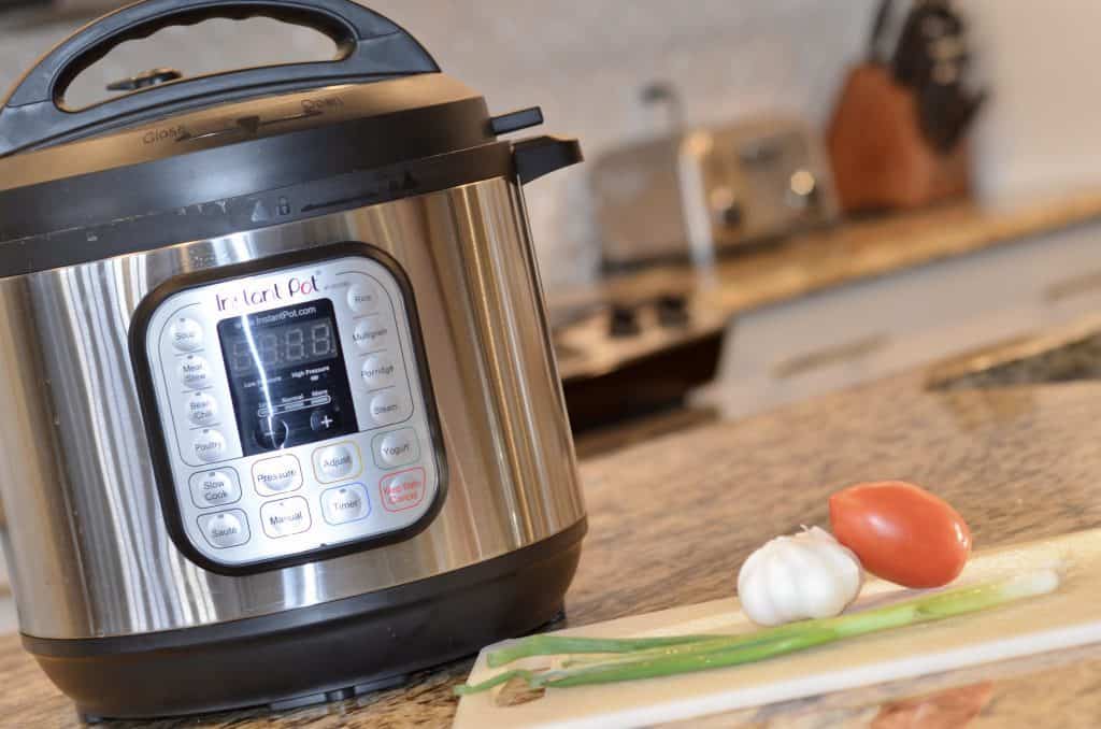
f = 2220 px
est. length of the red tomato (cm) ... 7
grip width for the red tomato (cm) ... 4
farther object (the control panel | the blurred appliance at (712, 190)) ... blurred appliance
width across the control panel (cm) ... 14
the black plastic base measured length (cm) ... 24
